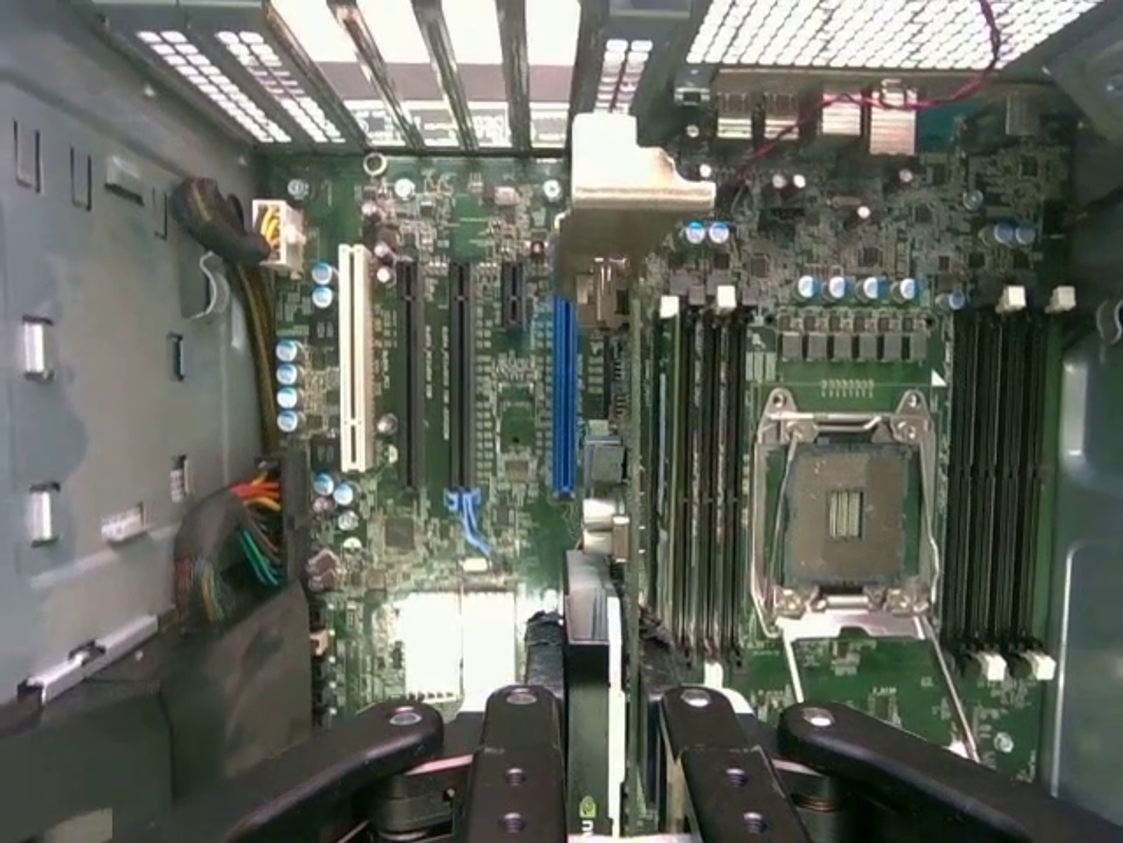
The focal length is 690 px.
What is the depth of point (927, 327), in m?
0.280
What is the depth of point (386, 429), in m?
0.267
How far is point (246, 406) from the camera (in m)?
0.264
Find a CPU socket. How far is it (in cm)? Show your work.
Position in the image: (844, 482)
Edge pixels: (844, 411), (844, 627)
Span in pixels = 627 - 411 = 216 px
Physical span ≈ 8.7 cm
Distance from the camera = focal length × physical span / span in pixels = 690 × 8.7 / 216 = 27.8 cm
